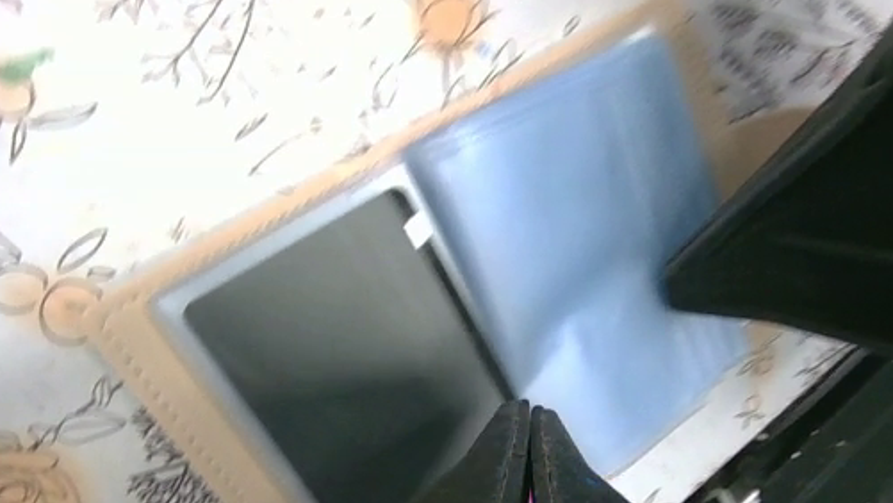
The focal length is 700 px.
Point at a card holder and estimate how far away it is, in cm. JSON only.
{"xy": [564, 189], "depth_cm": 17.0}
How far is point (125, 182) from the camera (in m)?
0.14
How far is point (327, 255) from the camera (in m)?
0.15
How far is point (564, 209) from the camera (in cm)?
17.1
